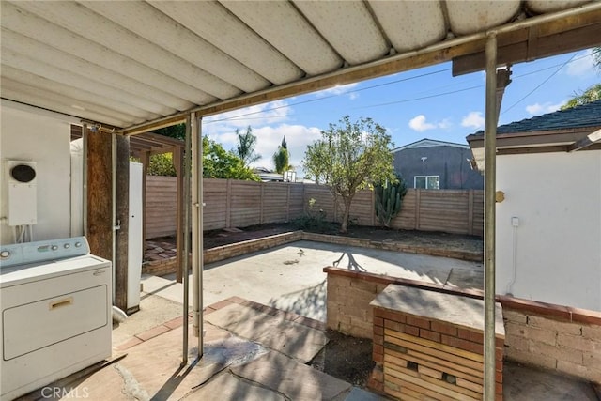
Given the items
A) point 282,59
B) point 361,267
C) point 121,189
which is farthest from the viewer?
point 361,267

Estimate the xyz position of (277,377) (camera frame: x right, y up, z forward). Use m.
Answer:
(-0.18, -1.38, 2.12)

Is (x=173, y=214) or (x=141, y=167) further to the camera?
(x=173, y=214)

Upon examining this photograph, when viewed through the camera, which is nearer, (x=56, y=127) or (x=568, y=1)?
(x=568, y=1)

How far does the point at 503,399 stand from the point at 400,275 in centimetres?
355

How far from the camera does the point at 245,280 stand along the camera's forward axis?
188 inches

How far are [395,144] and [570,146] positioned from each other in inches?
213

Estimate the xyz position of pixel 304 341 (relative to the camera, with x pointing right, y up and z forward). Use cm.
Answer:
(4, -138, 267)

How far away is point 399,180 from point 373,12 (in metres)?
9.17

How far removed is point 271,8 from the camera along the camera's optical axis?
3.65 feet

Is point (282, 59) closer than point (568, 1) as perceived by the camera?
No

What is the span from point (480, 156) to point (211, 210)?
6882 mm

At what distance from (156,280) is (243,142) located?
17.2 m

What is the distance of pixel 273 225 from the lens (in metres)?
10.1

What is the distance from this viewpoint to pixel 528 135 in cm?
338

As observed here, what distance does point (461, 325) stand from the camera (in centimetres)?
166

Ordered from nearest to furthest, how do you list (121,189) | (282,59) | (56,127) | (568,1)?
(568,1), (282,59), (56,127), (121,189)

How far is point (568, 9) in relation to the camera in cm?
104

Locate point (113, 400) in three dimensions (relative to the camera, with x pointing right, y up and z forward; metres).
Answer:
(-1.29, -1.38, 1.88)

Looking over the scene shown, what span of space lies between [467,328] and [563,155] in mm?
3532

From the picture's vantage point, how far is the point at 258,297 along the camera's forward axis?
4.01 m

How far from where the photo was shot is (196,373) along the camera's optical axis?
7.14 feet

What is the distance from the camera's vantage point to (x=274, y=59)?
1520 millimetres
